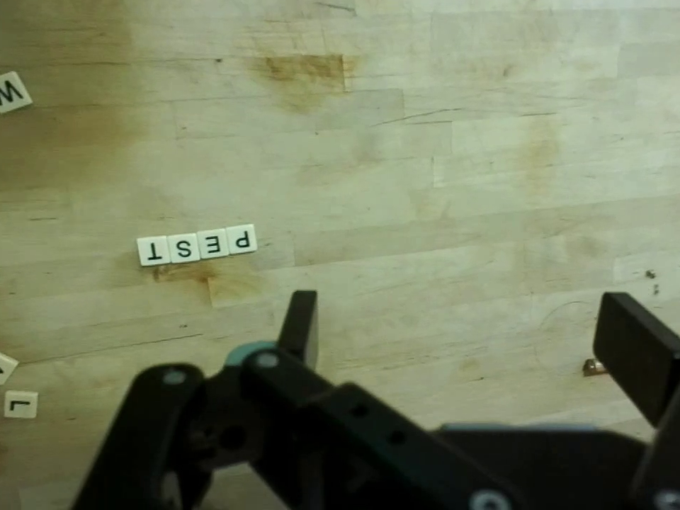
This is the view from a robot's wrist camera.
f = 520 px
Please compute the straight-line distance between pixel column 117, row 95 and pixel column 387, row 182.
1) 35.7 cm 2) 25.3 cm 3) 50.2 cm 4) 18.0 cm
4)
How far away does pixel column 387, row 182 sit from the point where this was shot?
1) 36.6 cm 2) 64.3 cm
1)
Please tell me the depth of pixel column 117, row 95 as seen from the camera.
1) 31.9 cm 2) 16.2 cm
1)
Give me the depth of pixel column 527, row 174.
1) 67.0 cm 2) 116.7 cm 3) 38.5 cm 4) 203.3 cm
3)
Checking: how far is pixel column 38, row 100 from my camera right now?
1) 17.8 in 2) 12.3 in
2)
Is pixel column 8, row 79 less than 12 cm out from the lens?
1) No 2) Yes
1)
